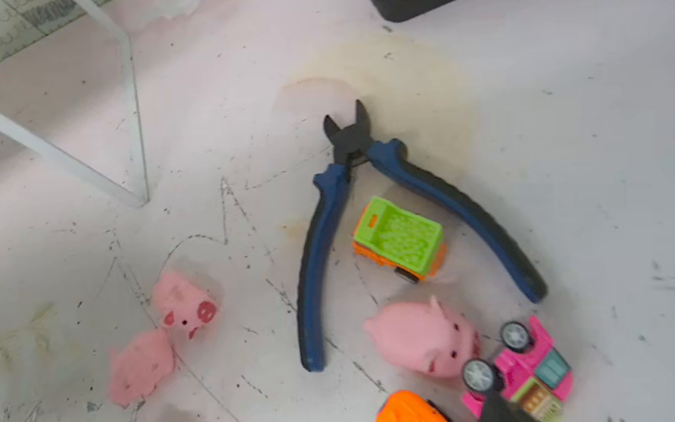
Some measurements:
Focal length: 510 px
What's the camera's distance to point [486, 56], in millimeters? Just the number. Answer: 327
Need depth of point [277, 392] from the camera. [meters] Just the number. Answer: 0.301
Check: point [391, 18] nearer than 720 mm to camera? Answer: Yep
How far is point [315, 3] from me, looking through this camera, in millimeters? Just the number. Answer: 399
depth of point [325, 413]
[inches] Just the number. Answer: 11.4
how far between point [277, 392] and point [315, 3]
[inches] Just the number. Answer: 10.6
